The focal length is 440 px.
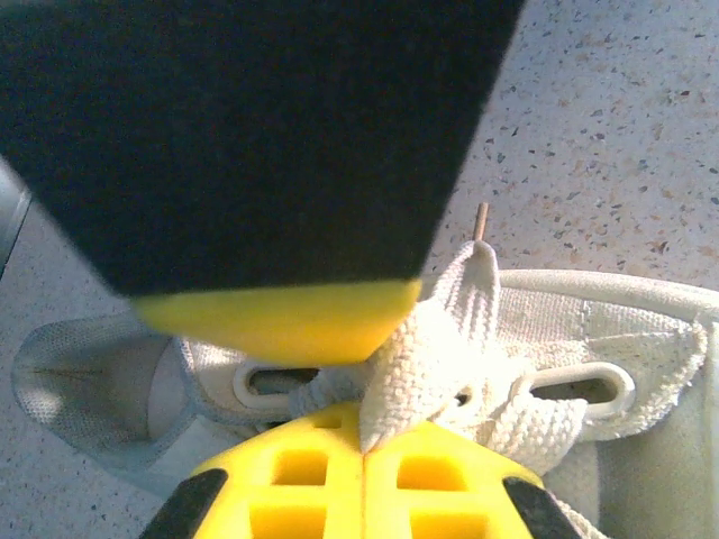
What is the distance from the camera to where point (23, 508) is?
277 mm

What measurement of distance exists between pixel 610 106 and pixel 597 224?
0.046m

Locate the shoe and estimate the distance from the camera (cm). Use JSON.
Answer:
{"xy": [629, 338], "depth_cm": 9.2}

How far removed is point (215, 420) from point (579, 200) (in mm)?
134

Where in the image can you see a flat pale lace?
(418,359)

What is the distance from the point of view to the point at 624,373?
0.088 m

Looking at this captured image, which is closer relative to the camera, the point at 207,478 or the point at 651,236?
the point at 207,478

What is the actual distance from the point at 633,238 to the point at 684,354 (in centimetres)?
6.4

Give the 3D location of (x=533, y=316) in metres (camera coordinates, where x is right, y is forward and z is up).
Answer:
(0.042, 0.105, -0.011)

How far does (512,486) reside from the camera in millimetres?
61

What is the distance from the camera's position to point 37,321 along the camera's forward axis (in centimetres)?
34.9

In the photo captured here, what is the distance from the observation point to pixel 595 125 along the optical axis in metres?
0.156

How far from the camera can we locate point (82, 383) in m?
0.151

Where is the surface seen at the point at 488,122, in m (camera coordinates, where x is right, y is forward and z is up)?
(0.053, 0.181, 0.061)

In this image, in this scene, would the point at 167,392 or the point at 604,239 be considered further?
the point at 167,392

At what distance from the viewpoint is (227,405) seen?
3.83 inches

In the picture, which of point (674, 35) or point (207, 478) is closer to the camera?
point (207, 478)

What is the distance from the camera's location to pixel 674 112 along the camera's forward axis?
0.143 m

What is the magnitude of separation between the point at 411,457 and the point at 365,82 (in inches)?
2.26
